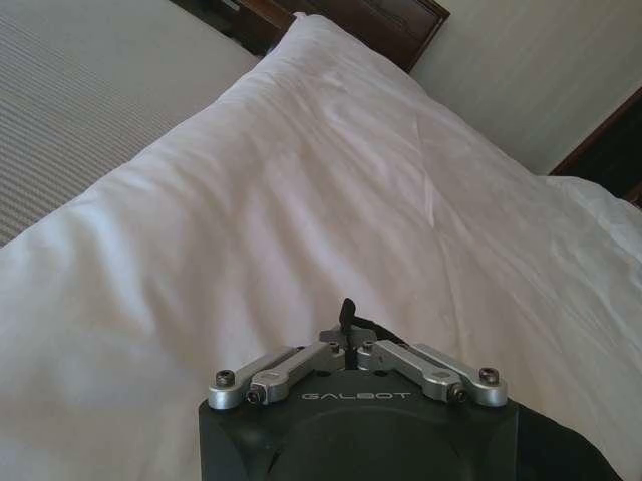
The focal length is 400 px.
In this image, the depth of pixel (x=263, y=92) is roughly fifty-four centimetres.
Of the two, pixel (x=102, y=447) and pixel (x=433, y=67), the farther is pixel (x=433, y=67).
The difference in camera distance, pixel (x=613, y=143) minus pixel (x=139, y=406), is two hundred eighty-three centimetres.
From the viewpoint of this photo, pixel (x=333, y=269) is thirty-two centimetres away.
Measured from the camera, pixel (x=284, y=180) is thirty-eight centimetres away.
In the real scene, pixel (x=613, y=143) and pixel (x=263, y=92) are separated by three hundred forty-two centimetres, point to point.
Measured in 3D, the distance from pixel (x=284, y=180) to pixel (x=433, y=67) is three hundred six centimetres.
